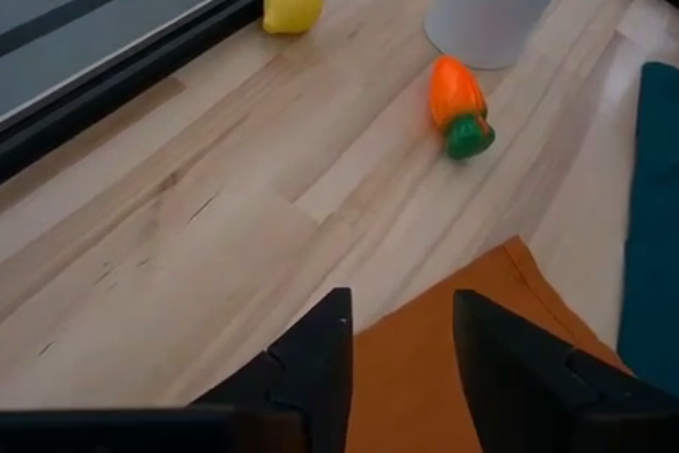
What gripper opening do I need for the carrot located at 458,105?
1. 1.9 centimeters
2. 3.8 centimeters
2
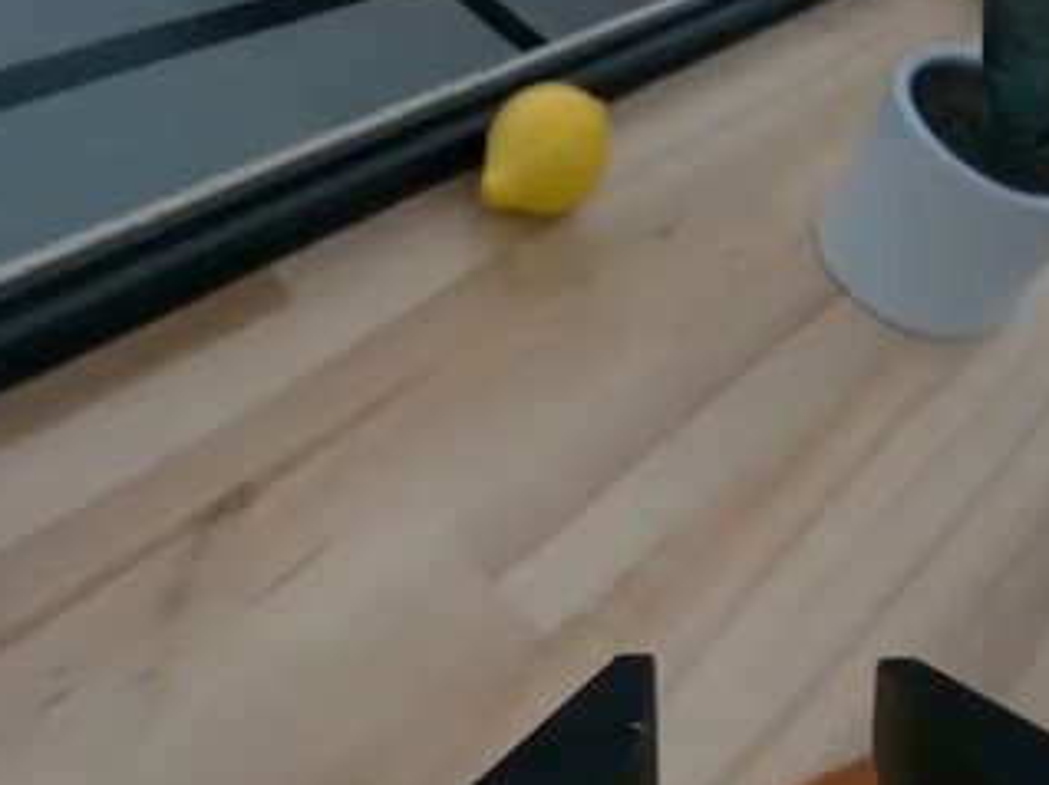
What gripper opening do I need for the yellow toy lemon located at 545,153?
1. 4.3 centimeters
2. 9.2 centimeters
1
